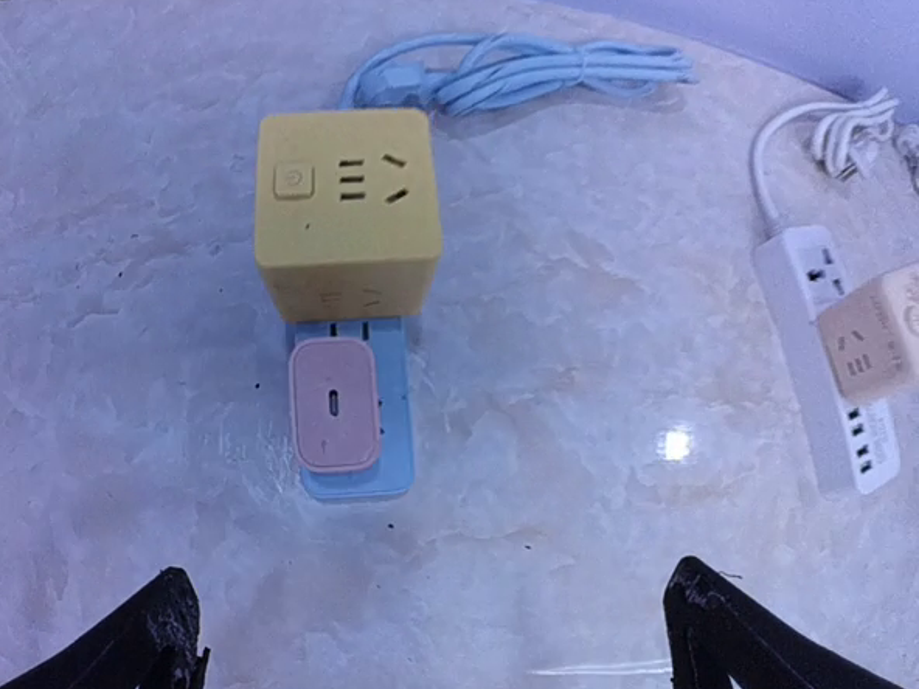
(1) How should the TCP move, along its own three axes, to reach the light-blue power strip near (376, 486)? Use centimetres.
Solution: left: 1.9, down: 5.7, forward: 9.5
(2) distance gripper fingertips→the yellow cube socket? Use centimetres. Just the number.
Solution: 10.8
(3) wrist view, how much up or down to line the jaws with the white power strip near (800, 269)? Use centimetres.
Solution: up: 0.4
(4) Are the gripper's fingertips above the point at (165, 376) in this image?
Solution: no
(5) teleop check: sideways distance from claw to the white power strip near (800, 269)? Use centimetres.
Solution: right: 21.1
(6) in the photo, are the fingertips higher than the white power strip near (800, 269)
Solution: no
